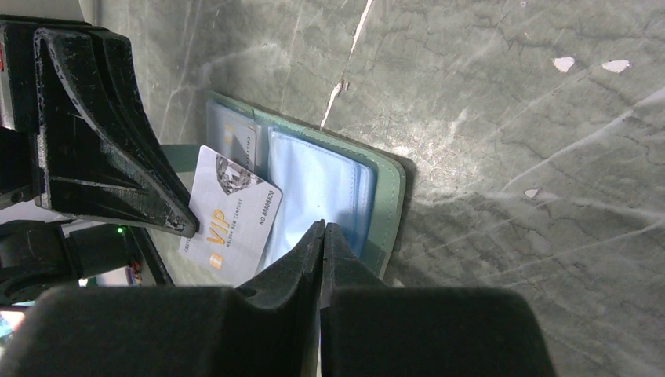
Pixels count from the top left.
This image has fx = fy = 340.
> For the spot at pixel (109,192) and the spot at pixel (517,64), whose distance to the camera is larger?
The spot at pixel (109,192) is more distant.
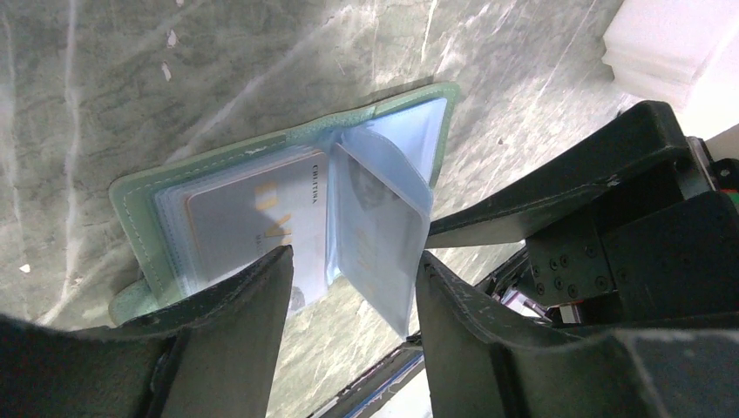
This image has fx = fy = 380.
> For the spot at pixel (125,91) and the spot at pixel (139,231), whose distance to the camera is larger?
The spot at pixel (139,231) is more distant.
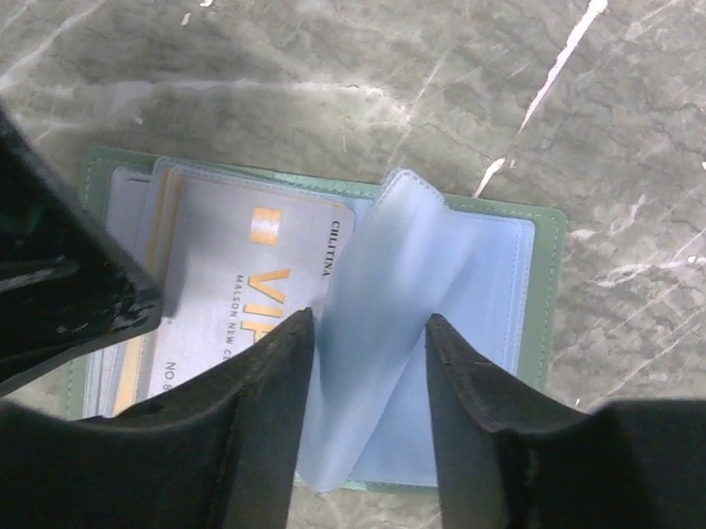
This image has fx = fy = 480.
> For the spot at pixel (46,171) and the spot at pixel (517,25), whose distance to the camera is larger?
The spot at pixel (517,25) is more distant.
